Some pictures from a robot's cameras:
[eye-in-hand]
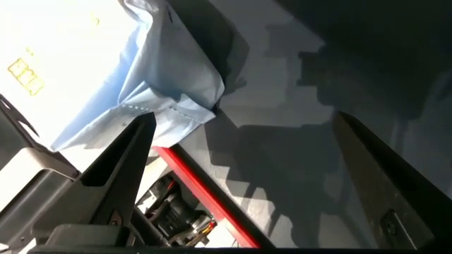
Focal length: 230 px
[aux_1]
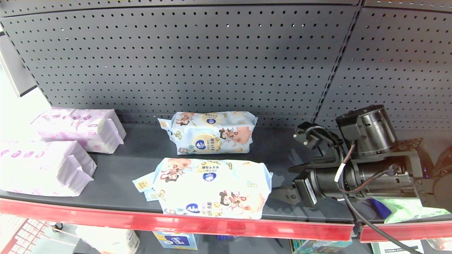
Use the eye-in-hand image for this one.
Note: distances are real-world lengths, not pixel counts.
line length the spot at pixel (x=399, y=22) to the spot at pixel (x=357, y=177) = 12 cm
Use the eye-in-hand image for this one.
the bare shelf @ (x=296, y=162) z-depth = 17 cm
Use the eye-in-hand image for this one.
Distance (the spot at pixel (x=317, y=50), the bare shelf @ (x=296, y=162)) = 8 cm
